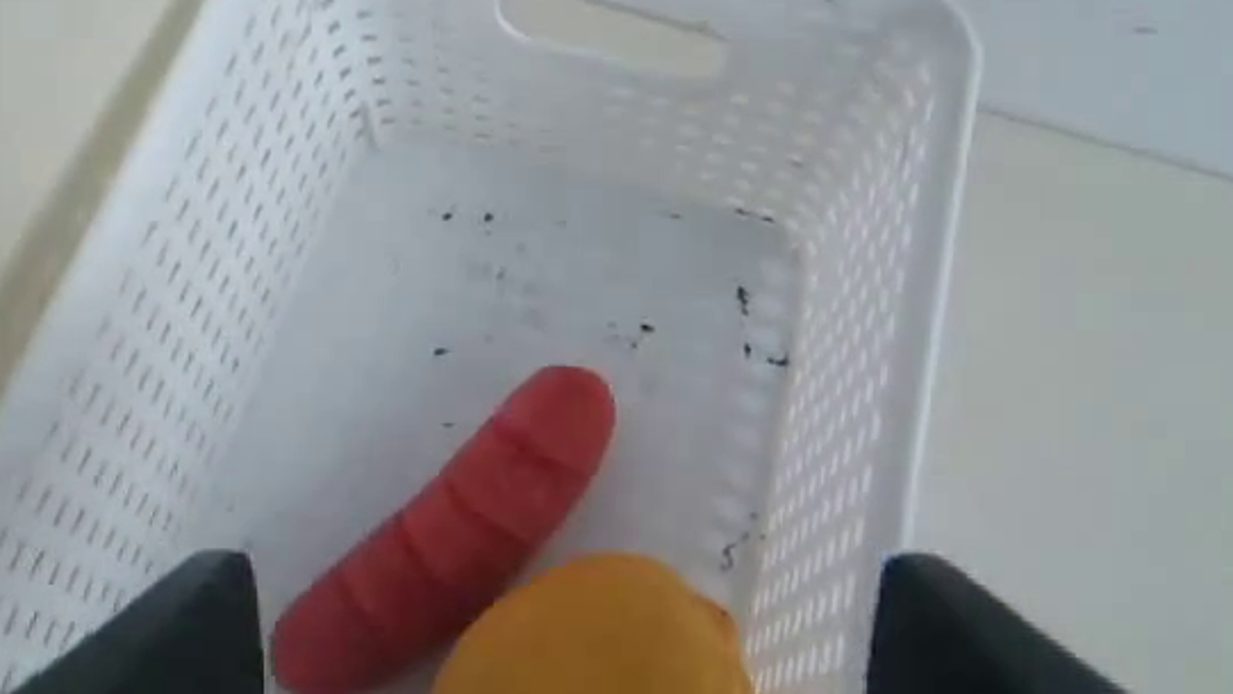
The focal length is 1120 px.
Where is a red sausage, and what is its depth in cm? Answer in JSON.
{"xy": [442, 558], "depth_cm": 23.2}
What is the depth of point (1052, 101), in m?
0.307
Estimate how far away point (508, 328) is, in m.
0.278
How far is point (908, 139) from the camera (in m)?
0.226
